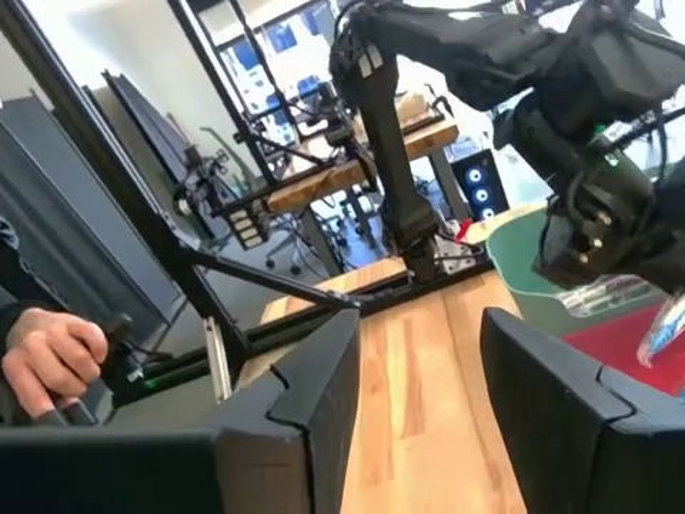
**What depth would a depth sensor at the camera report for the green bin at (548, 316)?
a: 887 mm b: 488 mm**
b

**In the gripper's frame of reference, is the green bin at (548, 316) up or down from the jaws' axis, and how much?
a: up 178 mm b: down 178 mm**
b

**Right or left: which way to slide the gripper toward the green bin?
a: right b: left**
a

